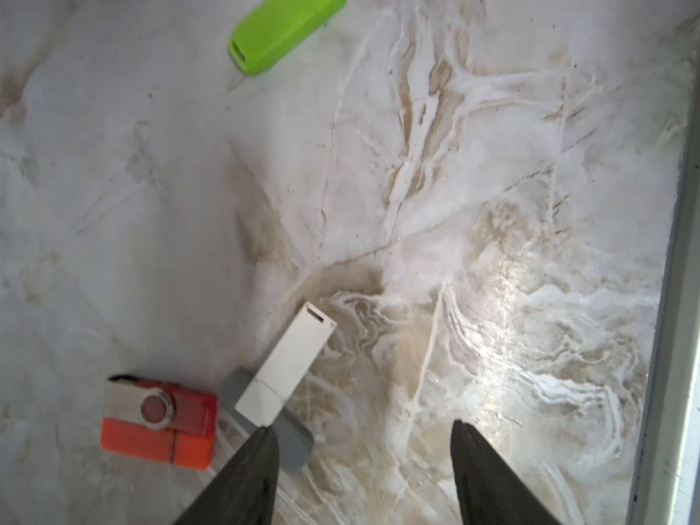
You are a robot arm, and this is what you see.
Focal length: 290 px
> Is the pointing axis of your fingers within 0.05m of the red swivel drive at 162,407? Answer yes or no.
no
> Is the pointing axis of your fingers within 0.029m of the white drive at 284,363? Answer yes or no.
no
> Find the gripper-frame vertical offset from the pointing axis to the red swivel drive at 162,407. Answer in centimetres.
It's 2.9cm down in the gripper's frame.
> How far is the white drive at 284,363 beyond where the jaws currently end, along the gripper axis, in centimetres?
About 4.1cm, forward only.
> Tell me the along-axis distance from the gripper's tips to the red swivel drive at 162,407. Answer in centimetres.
3.4cm.
